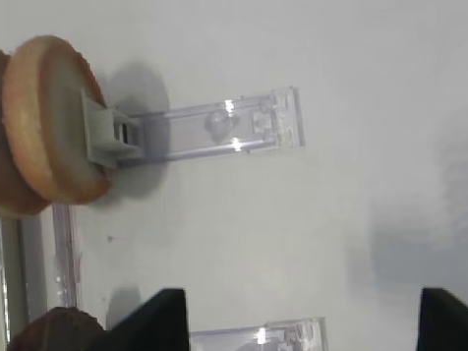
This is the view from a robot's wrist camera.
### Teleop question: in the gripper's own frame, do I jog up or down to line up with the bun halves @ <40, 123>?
up

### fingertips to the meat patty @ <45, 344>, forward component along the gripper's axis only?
0.109 m

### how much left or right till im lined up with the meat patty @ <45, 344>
0.134 m left

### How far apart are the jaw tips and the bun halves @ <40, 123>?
0.183 m

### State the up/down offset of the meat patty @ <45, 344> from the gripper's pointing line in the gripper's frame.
0.086 m down

